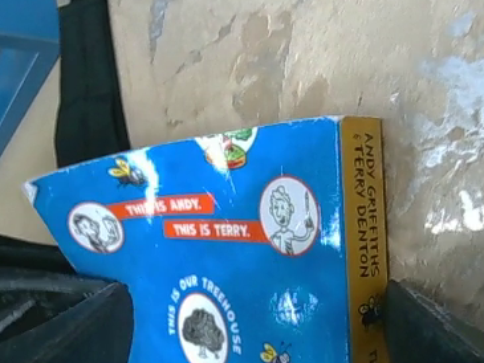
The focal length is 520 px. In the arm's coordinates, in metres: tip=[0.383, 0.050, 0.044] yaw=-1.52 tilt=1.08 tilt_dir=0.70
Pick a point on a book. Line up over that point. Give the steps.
Book: pixel (249, 343)
Spot straight below the gripper: (277, 290)
Error right in the image ≈ -0.013 m
Error up in the image ≈ -0.019 m
Image right, in the arm's axes = (cos(yaw), sin(yaw)) = (cos(-1.52), sin(-1.52)) = (0.051, -0.999)
Image up, in the arm's axes = (-sin(yaw), cos(yaw)) = (0.999, 0.051)
Move = error right · image right + error up · image up = -0.013 · (0.051, -0.999) + (-0.019) · (0.999, 0.051) = (-0.020, 0.012) m
New position = tip + move = (0.383, 0.050) + (-0.020, 0.012) = (0.363, 0.062) m
Distance to move = √((-0.020)² + 0.012²) = 0.023 m
Lined up to begin with (within 0.02 m)? 0.023 ≥ 0.02, so no
